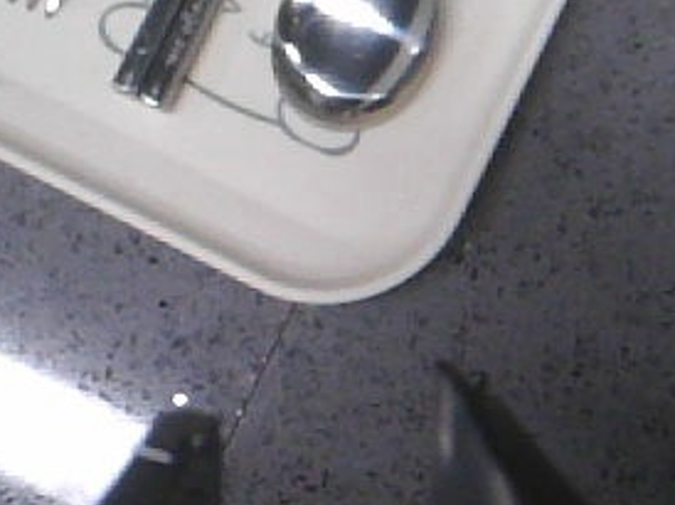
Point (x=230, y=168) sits 11 inches from the camera.
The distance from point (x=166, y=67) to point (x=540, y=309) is 4 inches.
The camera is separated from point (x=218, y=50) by 11 inches.
